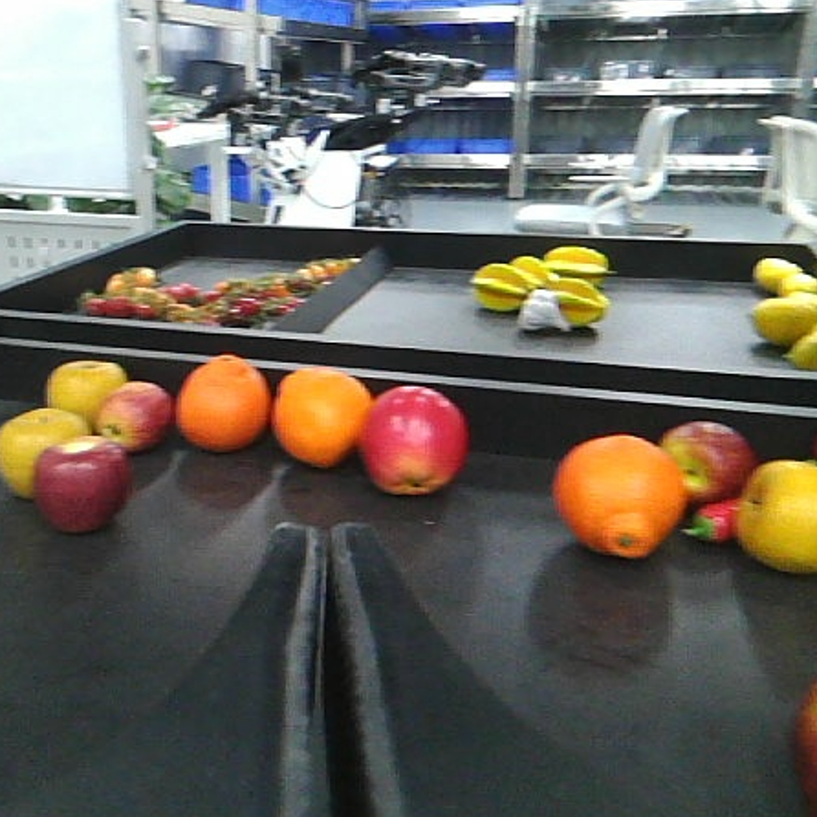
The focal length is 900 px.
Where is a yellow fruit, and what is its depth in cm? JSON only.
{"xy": [799, 515], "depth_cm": 64.9}
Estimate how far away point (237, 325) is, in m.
1.339
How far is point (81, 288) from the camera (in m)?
1.478
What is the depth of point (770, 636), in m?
0.608
